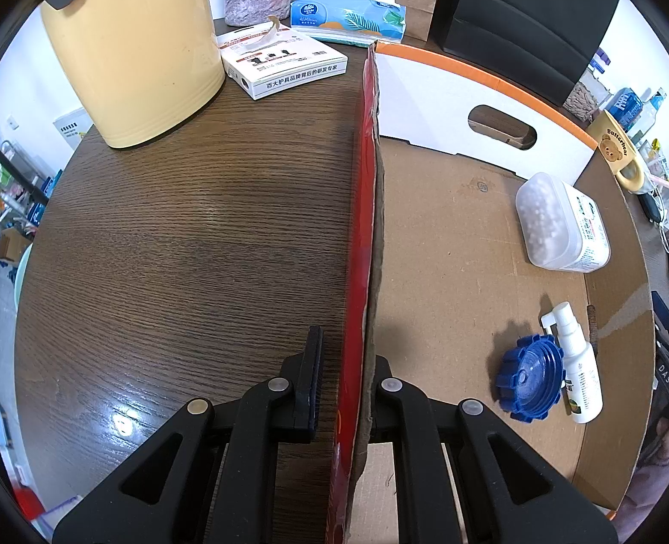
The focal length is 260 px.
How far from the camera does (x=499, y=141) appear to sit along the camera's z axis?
155mm

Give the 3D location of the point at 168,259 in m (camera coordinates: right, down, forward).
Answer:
(-0.099, -0.007, 0.136)

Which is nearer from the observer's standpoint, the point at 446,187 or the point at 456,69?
the point at 456,69

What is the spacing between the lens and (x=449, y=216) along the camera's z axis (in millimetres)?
158

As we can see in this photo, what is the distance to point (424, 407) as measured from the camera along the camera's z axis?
69 millimetres

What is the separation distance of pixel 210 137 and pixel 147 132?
0.207 feet

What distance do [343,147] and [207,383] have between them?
16.9cm

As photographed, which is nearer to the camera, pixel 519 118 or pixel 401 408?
pixel 401 408

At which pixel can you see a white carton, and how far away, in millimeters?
(285, 66), 171 millimeters

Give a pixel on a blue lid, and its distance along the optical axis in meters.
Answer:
(529, 387), 0.115 meters

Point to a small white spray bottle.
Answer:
(578, 374)

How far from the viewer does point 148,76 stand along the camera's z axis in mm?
114

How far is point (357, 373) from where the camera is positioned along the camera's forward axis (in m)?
0.06

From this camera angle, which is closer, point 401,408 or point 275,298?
point 401,408

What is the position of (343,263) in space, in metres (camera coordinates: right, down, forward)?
(0.005, -0.005, 0.143)

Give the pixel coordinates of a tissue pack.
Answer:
[346, 15]

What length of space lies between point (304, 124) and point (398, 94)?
73mm

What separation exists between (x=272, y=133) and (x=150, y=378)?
179 mm

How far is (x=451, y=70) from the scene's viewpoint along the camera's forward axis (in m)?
0.12

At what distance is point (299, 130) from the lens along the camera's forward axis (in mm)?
172

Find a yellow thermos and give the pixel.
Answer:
[131,66]

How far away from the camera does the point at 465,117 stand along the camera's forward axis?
5.68 inches
